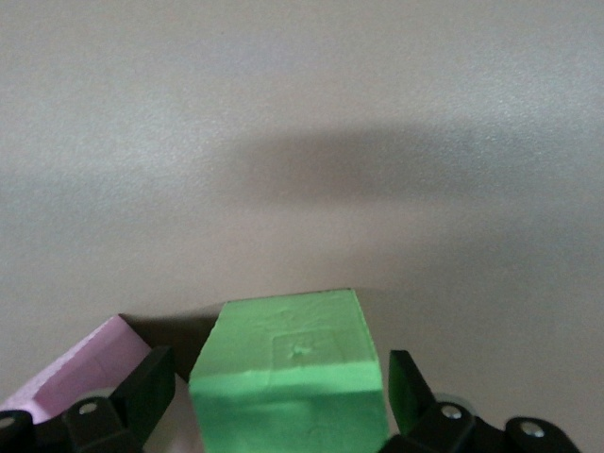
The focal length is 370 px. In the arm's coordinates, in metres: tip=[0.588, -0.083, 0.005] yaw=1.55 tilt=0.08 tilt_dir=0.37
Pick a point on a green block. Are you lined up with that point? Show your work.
Green block: pixel (293, 368)
Spot straight below the gripper: (282, 368)
Offset right in the picture ≈ 0.005 m
Offset up in the picture ≈ 0.027 m
Picture right, in the arm's axes = (cos(yaw), sin(yaw)) = (cos(1.55), sin(1.55)) = (0.021, 1.000)
Picture up, in the arm's axes = (-sin(yaw), cos(yaw)) = (-1.000, 0.021)
Move = offset right · picture right + offset up · picture up = 0.005 · (0.021, 1.000) + 0.027 · (-1.000, 0.021) = (-0.027, 0.006) m
Goal = tip + move = (0.588, -0.083) + (-0.027, 0.006) = (0.561, -0.077) m
Distance to move = √((-0.027)² + 0.006²) = 0.028 m
Lined up (within 0.02 m)? 0.028 ≥ 0.02, so no
